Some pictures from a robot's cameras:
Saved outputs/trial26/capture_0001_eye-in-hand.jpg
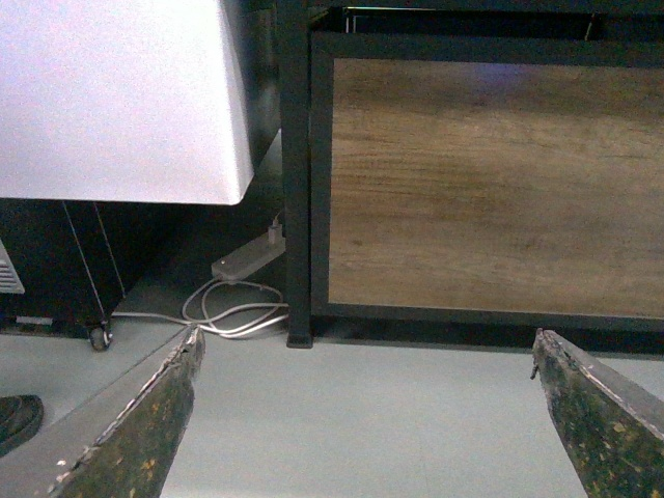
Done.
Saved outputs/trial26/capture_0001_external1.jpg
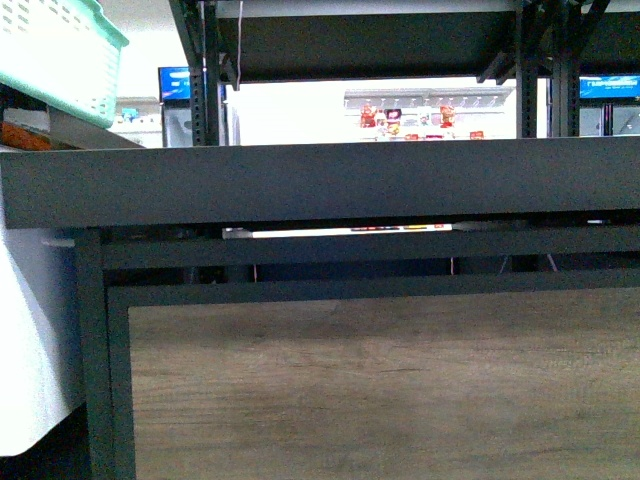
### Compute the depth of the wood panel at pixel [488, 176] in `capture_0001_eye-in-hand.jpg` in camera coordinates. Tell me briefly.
23.4 inches from the camera.

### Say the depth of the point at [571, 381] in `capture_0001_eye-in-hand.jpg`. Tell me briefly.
About 3.3 inches from the camera.

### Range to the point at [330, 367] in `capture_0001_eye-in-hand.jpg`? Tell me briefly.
About 30.6 inches from the camera.

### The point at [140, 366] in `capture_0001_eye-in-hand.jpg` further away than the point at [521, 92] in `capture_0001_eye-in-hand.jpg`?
No.

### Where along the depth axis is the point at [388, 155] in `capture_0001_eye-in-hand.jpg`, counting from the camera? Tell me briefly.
About 23.1 inches from the camera.

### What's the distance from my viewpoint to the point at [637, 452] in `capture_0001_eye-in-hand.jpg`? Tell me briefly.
2.8 inches or so.

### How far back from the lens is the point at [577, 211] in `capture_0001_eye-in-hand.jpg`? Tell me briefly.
Maybe 24.4 inches.

